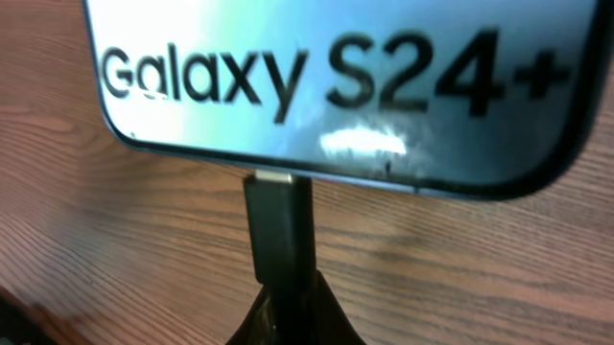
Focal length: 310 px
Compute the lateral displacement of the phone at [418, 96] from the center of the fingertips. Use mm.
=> That's 14 millimetres to the right.
